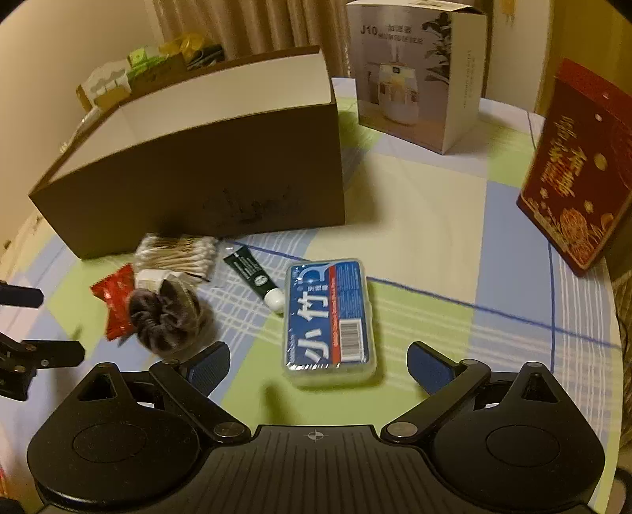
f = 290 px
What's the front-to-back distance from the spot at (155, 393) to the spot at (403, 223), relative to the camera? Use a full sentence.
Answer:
Depth-wise, the spot at (403, 223) exceeds the spot at (155, 393) by 183 millimeters.
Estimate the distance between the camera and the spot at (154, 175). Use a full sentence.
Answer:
Relative to the camera, the spot at (154, 175) sits at a depth of 212 millimeters.
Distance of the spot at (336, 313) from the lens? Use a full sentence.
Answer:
The distance from the camera to the spot at (336, 313) is 183 millimeters.
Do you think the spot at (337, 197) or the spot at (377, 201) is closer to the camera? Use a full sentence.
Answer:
Of the spot at (337, 197) and the spot at (377, 201), nearest the camera position is the spot at (337, 197).
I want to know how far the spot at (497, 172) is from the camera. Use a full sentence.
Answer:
Measured from the camera, the spot at (497, 172) is 291 millimeters away.
